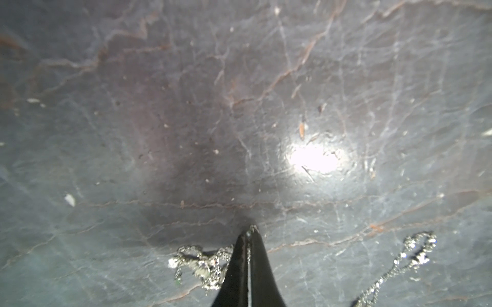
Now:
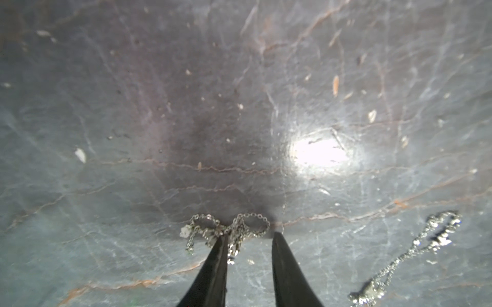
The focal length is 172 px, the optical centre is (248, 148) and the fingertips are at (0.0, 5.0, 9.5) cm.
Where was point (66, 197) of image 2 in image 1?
[57, 237]
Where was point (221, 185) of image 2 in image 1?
[204, 219]
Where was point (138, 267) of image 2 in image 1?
[129, 298]
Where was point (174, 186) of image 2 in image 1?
[159, 223]
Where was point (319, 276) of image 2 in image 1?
[307, 297]
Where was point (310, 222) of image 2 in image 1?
[292, 248]
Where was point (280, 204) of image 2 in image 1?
[261, 234]
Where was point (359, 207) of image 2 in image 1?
[337, 232]
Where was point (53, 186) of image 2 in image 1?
[44, 228]
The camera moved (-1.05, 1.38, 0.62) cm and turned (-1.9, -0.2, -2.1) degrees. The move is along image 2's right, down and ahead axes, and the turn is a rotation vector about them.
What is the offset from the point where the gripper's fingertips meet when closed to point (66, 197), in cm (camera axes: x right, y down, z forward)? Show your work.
Match in image 1: (57, 237)
Lens distortion: small, but non-square pixels can throw off triangulation
Depth ≈ 8.2 cm
Right of the camera = (x - centre x) · depth / focal length = (66 - 248) · 8.2 / 172 = -8.7 cm
Down from the camera = (y - centre y) · depth / focal length = (197 - 148) · 8.2 / 172 = 2.3 cm
From the fingertips = (right, down, depth) - fingertips = (-8.7, 2.3, 8.2) - (0.0, 5.0, 9.5) = (-8.7, -2.7, -1.3) cm
Would the fingertips close on that exact spot? no
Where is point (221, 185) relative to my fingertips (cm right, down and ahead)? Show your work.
Match in image 1: (204, 219)
Lens distortion: small, but non-square pixels can throw off triangulation
Depth ≈ 8.3 cm
Right of the camera ≈ -1.3 cm
Down from the camera ≈ 1.6 cm
From the fingertips = (right, down, depth) - fingertips = (-1.3, 1.6, 8.3) - (0.0, 5.0, 9.5) = (-1.3, -3.4, -1.2) cm
Would the fingertips close on that exact spot? no
